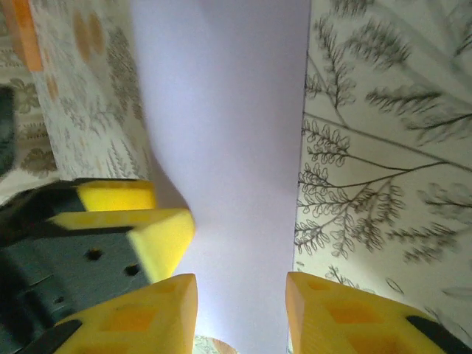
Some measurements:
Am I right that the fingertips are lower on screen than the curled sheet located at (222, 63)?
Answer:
yes
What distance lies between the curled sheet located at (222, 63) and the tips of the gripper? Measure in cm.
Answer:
8.9
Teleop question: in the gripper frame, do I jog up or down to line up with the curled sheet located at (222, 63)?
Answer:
up
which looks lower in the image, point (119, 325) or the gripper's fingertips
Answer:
point (119, 325)
